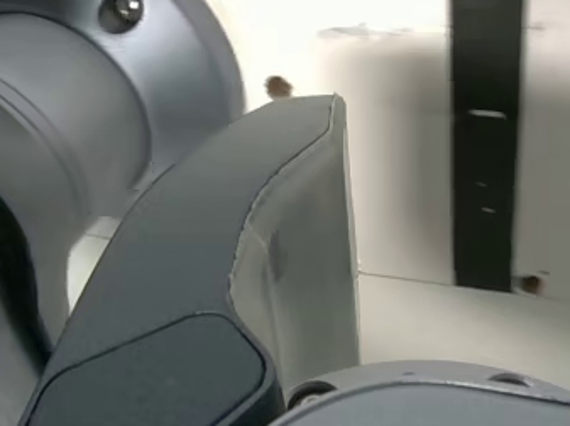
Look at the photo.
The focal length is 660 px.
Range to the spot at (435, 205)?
0.208 m.
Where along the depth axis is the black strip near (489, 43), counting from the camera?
0.169 m.
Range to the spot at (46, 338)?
0.172 m.
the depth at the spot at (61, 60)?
0.175 m.
